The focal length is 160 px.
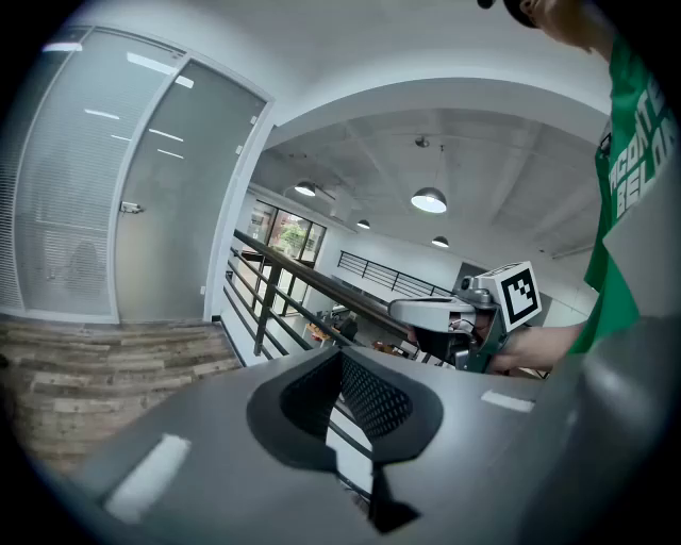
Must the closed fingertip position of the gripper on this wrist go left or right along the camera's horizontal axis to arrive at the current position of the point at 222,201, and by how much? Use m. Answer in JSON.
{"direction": "left", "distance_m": 1.085}

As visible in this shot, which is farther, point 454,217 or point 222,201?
point 454,217

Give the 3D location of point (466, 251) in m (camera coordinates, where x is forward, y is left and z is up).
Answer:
(4.676, -4.275, 0.566)

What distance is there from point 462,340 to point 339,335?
622 mm

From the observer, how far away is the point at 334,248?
7.38 m

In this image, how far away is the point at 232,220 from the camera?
1298 millimetres

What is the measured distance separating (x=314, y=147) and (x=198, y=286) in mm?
3826

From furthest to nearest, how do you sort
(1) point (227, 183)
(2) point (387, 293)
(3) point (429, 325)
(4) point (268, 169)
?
(2) point (387, 293)
(4) point (268, 169)
(1) point (227, 183)
(3) point (429, 325)

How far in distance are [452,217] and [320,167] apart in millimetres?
4593

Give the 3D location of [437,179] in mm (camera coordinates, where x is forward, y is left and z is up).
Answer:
(3280, -2345, 2168)

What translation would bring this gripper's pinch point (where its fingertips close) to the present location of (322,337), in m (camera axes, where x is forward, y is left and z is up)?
(5.295, 0.662, -2.418)

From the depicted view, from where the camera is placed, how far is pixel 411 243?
19.655 feet

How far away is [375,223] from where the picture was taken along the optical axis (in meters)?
6.48

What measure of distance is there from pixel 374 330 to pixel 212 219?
581.3 centimetres

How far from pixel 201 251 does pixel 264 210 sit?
408.4cm

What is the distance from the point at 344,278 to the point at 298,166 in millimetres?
4972

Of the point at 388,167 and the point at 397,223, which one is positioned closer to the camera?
the point at 388,167

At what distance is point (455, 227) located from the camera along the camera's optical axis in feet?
15.85

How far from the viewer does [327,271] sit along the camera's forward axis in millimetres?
7462

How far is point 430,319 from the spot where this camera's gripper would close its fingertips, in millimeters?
126

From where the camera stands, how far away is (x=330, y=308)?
8.28 m

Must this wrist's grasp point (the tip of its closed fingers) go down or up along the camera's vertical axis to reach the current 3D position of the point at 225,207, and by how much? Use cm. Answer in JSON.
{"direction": "up", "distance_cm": 60.8}

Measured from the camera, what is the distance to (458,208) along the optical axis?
13.416 ft

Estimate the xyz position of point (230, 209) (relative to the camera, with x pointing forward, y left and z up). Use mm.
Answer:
(1246, 1009, 539)

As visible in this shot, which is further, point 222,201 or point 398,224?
point 398,224

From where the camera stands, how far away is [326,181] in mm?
4927

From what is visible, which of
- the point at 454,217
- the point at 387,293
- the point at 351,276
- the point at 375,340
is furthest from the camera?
the point at 351,276
